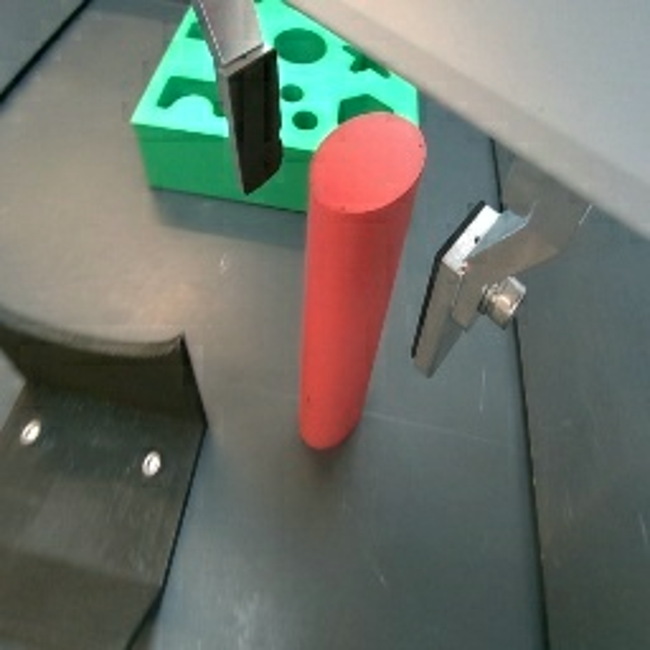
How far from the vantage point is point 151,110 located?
319 mm

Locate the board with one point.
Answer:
(227, 128)

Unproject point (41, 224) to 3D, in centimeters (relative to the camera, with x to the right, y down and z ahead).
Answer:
(-22.8, -6.2, 32.4)

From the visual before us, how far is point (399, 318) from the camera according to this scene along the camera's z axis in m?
0.305

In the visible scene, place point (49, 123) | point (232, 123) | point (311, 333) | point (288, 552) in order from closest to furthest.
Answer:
point (232, 123) < point (311, 333) < point (288, 552) < point (49, 123)

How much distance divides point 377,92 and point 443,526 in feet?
0.890

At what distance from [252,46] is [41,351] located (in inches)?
7.00

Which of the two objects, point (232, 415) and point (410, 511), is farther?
point (232, 415)

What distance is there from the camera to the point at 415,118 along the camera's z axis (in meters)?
0.337

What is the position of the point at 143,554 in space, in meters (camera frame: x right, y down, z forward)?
(-0.095, 0.094, 0.215)

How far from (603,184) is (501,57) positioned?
23mm

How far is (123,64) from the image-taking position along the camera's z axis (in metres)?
0.437

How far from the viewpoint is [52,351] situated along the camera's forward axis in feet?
0.720

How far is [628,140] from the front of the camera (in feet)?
0.200

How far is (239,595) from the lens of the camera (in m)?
0.215

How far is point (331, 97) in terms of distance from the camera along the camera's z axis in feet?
1.122

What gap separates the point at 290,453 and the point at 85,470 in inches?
4.81
